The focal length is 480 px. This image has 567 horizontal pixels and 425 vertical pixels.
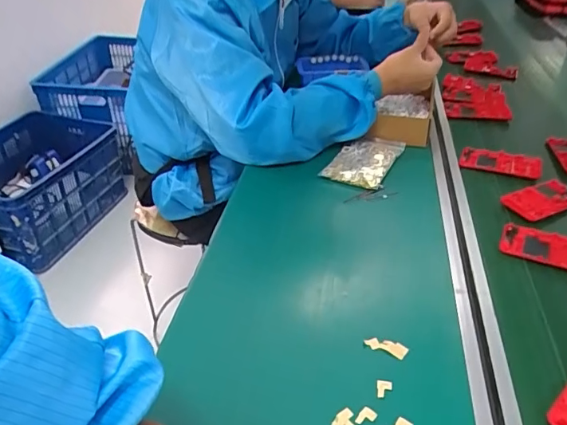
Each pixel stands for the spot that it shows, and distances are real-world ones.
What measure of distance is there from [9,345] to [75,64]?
7.610 feet

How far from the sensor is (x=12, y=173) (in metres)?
1.91

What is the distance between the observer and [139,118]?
0.94 m

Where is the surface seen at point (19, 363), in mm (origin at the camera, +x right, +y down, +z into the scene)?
(-135, 77, 253)

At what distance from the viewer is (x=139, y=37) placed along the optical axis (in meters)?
0.84

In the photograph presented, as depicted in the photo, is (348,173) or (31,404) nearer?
(31,404)

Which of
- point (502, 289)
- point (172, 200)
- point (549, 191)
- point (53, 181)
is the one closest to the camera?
point (502, 289)

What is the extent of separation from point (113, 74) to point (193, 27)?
200.5 cm

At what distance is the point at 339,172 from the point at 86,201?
1.40 metres

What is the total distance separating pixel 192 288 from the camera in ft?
4.06

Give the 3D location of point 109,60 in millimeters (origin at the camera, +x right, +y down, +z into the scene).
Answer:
(-908, -799, 2557)

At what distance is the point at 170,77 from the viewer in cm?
81.4

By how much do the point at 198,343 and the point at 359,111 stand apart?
2.567 feet

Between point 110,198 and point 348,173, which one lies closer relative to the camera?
point 348,173

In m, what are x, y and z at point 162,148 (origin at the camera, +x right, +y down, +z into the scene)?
(-0.231, -0.122, 0.927)

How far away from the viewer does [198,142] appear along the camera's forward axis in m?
0.91

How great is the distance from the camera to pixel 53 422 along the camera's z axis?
9.93 inches

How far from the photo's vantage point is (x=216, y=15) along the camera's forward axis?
28.56 inches

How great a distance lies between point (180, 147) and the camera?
0.92 metres

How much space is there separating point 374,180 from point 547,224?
0.797 feet

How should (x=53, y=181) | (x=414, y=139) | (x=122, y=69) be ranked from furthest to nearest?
(x=122, y=69) → (x=53, y=181) → (x=414, y=139)

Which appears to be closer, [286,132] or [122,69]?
[286,132]

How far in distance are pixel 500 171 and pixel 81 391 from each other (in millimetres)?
682
